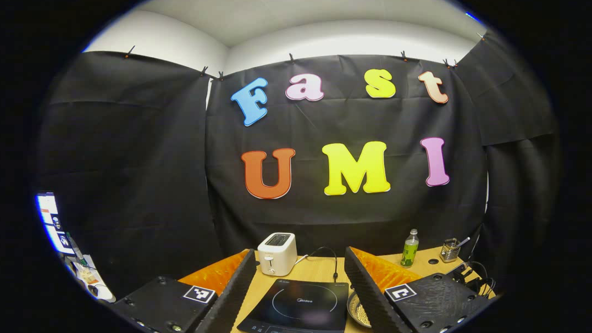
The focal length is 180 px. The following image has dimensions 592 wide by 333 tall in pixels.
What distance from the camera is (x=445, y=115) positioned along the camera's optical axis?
697mm

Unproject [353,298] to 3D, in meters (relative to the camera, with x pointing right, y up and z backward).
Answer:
(0.171, -0.451, -0.369)

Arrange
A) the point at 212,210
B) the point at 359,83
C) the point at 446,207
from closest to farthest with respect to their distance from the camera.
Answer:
the point at 446,207, the point at 359,83, the point at 212,210

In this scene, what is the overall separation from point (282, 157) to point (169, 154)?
0.66 meters

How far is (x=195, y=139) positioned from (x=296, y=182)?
2.308ft

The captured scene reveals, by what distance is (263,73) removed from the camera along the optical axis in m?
1.04

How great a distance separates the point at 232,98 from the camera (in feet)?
3.55

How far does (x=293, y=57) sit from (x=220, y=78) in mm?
585

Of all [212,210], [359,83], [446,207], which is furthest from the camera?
[212,210]

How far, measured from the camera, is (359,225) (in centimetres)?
79.7

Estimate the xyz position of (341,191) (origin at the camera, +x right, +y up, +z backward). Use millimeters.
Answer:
(224, -140, -847)

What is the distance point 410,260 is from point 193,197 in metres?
1.14

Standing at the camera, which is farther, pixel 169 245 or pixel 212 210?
pixel 212 210

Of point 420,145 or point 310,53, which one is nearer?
point 420,145

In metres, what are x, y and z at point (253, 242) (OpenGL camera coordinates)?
(-0.258, -0.504, -0.926)

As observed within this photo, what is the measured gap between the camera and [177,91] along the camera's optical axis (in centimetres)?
85.7

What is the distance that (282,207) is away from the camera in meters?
0.90

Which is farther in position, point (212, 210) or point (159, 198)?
point (212, 210)

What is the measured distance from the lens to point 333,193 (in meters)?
0.85

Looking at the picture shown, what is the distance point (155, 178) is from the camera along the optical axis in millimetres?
707

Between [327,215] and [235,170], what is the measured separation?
0.59 meters

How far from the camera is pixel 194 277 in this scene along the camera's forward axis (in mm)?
79

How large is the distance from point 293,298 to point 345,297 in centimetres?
16.2
